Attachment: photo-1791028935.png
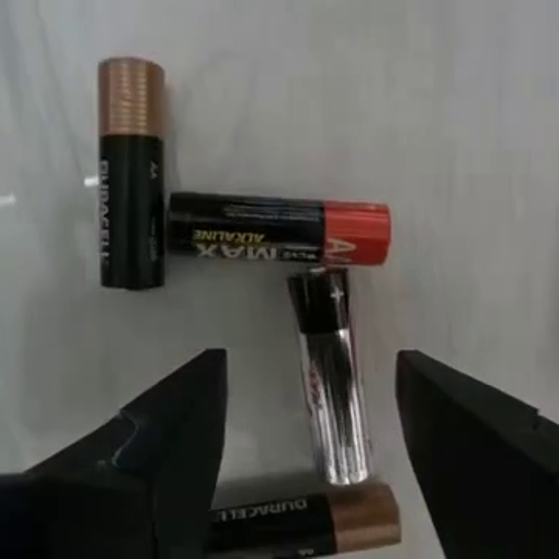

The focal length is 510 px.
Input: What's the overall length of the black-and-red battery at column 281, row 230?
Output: About 4.6cm.
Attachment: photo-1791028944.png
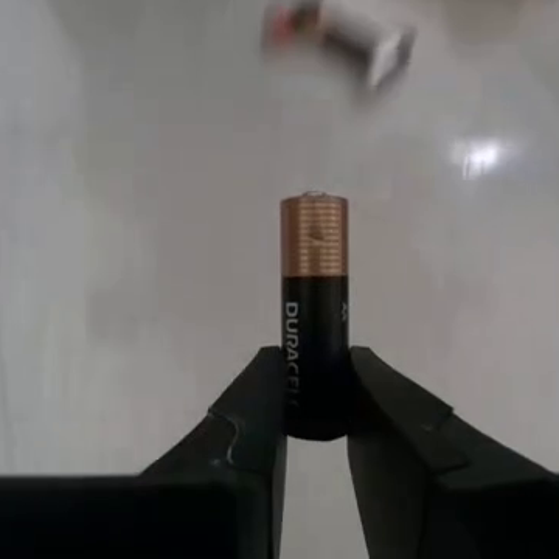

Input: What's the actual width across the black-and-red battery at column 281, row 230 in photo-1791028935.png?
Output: 1.3cm, roughly.
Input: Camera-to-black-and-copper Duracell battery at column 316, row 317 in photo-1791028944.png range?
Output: It's 9.2cm away.
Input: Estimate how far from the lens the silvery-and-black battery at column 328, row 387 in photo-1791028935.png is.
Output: Looks like 11.4cm.
